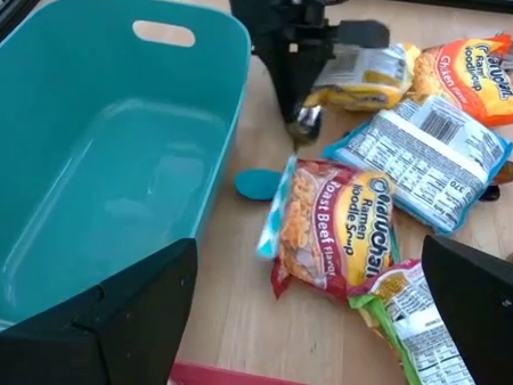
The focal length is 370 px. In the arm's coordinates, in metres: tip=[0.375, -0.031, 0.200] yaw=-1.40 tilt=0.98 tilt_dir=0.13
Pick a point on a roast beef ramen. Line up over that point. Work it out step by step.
Roast beef ramen: pixel (330, 228)
Where the gripper would land: (269, 370)
Offset right in the image ≈ 0.045 m
Offset up in the image ≈ 0.095 m
Image right, in the arm's axes = (cos(yaw), sin(yaw)) = (cos(-1.40), sin(-1.40)) = (0.170, -0.985)
Image up, in the arm's axes = (-sin(yaw), cos(yaw)) = (0.985, 0.170)
Move = offset right × image right + offset up × image up = 0.045 × (0.170, -0.985) + 0.095 × (0.985, 0.170) = (0.101, -0.028) m
Target = tip + move = (0.375, -0.031) + (0.101, -0.028) = (0.476, -0.059) m
Distance to move = √(0.101² + (-0.028)²) = 0.105 m
Lined up to begin with (within 0.02 m)? 0.105 ≥ 0.02, so no
